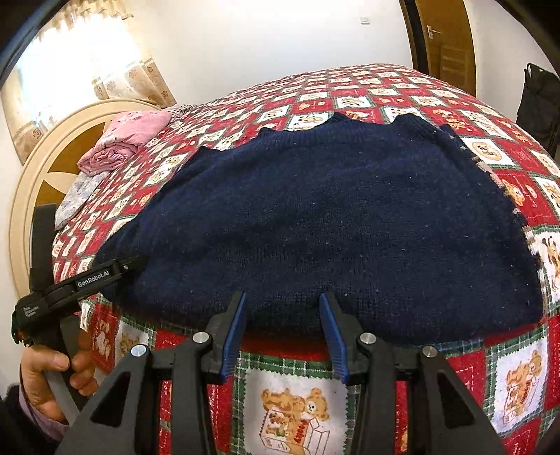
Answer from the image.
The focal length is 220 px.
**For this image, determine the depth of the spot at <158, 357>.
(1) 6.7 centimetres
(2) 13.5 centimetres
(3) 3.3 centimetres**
1

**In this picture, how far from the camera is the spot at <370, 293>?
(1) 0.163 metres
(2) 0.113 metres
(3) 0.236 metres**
2

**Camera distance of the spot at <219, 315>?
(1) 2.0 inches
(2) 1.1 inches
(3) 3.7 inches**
3

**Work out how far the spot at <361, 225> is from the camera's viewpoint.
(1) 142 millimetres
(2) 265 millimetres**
1

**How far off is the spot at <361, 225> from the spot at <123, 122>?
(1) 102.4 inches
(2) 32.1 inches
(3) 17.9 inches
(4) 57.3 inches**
4

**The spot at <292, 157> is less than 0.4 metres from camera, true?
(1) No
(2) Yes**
2

